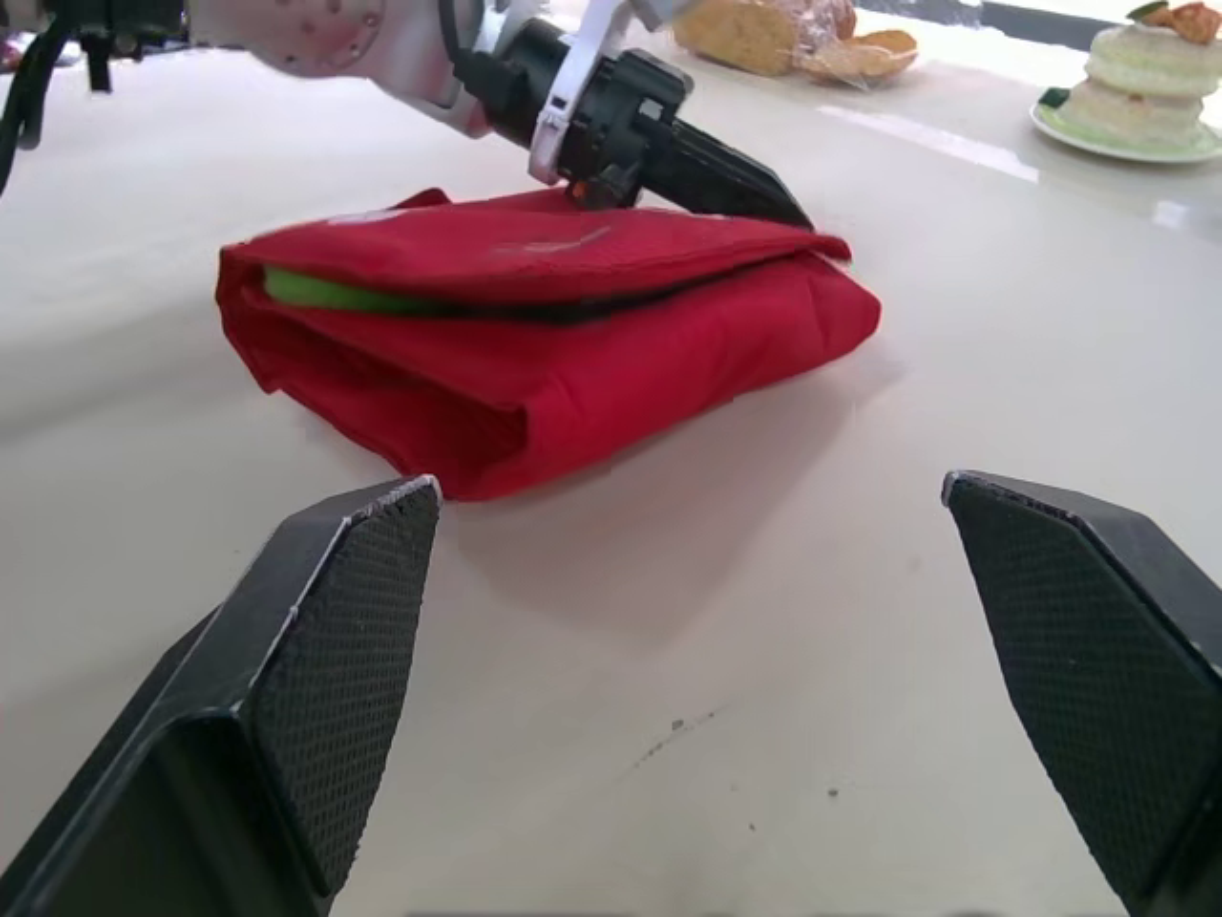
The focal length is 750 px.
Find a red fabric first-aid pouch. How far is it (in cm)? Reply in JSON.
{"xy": [684, 310], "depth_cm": 23.1}
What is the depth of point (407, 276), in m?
0.208
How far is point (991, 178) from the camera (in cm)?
44.2
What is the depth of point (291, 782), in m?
0.061
